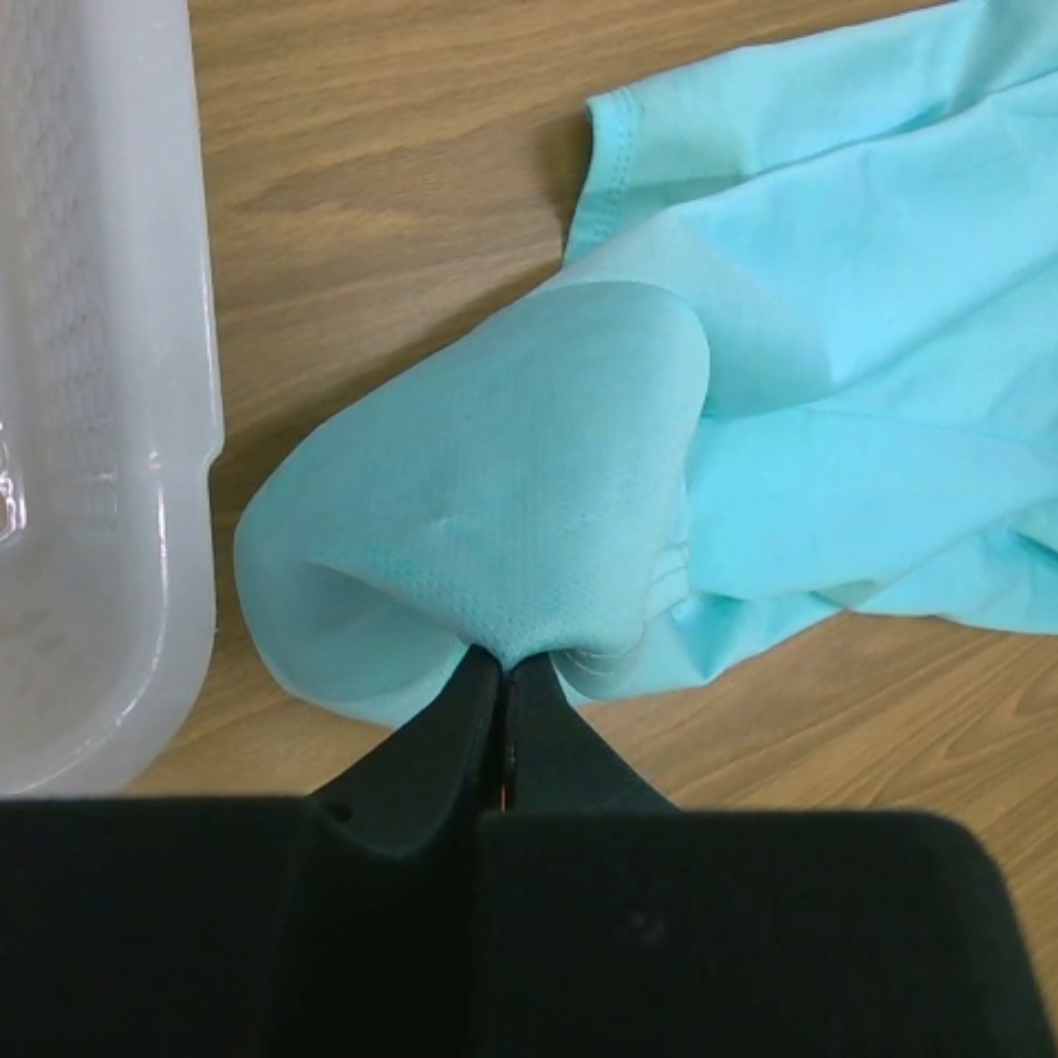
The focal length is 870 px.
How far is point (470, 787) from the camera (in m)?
0.08
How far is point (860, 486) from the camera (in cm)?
31.5
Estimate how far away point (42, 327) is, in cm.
20.9
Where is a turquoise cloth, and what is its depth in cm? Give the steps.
Position in the image: (884, 340)
Edges: (717, 58), (775, 642)
Apparent size = sqrt((775 - 717)^2 + (642 - 58)^2) = 587 px
Real size ≈ 20.0 cm
Distance from the camera = focal length * real size / apparent size = 870 * 20.0 / 587 = 29.6 cm
